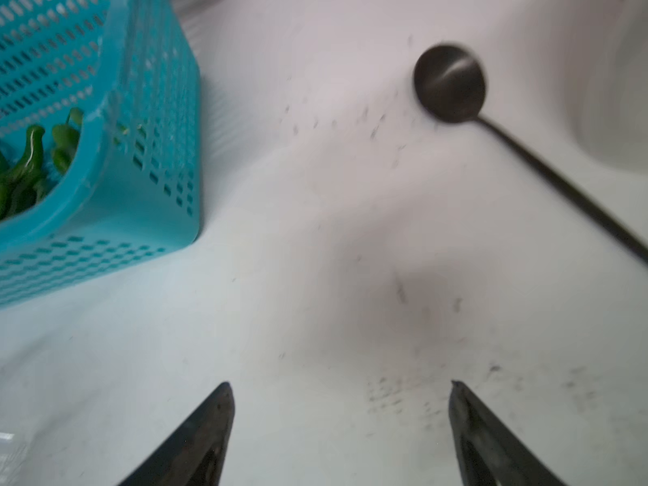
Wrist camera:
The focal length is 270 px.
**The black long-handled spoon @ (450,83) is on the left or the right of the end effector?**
right

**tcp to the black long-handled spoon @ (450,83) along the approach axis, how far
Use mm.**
approximately 155 mm

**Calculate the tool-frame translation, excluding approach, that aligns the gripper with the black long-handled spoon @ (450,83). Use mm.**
75 mm right, then 95 mm up

